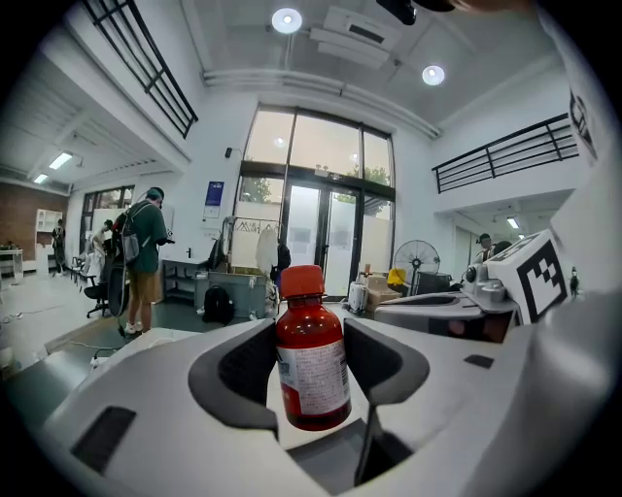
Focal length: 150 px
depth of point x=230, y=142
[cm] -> 228.9 cm
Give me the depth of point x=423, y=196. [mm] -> 3116 mm
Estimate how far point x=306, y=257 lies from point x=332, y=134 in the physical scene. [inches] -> 117.1 in
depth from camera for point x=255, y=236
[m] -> 2.617 m
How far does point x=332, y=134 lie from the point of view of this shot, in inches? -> 116.8 in
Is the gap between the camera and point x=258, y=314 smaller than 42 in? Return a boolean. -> false
